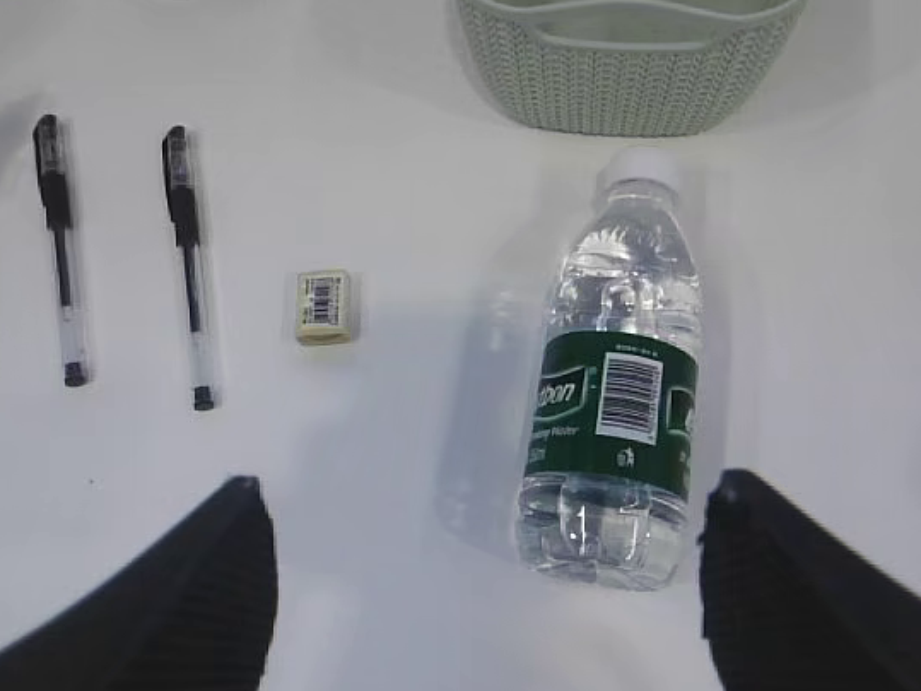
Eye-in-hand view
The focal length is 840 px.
**Question:** how much do i slide the jaws over and up or down so they're lined up on the bottle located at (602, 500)
A: 2 inches left, then 4 inches up
B: 2 inches right, then 4 inches up
C: 2 inches left, then 4 inches down
D: 2 inches right, then 4 inches down
**Answer:** D

**Question:** How far must I push the gripper forward so the fingertips line up with the bottle?
A: 2 inches
B: 5 inches
C: 3 inches
**Answer:** B

**Question:** the move, not forward, that aims the claw at the basket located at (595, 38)?
A: 2 inches left, then 1 inch down
B: 2 inches right, then 1 inch down
C: 2 inches right, then 1 inch up
D: 2 inches left, then 1 inch up
**Answer:** C

**Question:** How far forward of the tool tip is the basket, along the tool axis?
A: 10 inches
B: 5 inches
**Answer:** A

